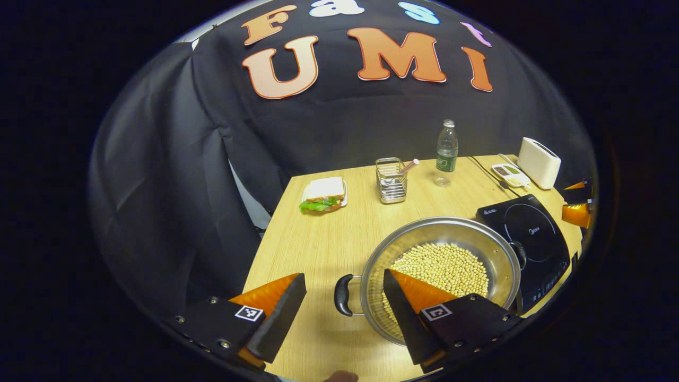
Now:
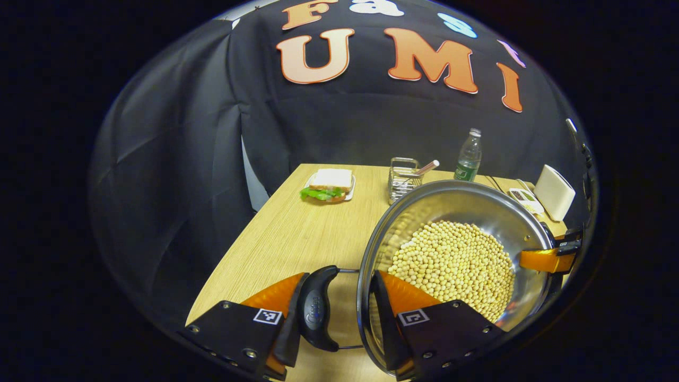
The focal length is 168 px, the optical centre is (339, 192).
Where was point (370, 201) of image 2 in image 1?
[364, 203]
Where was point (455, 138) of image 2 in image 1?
[433, 126]
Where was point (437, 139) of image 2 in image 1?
[415, 131]
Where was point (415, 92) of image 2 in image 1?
[387, 89]
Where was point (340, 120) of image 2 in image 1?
[320, 129]
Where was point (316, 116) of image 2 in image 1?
[296, 128]
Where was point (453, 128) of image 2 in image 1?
[429, 117]
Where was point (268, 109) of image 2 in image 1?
[248, 129]
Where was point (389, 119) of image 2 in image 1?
[366, 121]
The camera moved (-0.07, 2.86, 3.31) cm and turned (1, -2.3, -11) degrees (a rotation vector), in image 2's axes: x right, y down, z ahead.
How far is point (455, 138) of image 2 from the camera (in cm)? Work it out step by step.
Match in image 1: (433, 126)
Lens distortion: too large to triangulate
Estimated depth ≈ 45.7 cm
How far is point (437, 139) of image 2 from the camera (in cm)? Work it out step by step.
Match in image 1: (415, 131)
Lens distortion: too large to triangulate
Estimated depth ≈ 48.1 cm
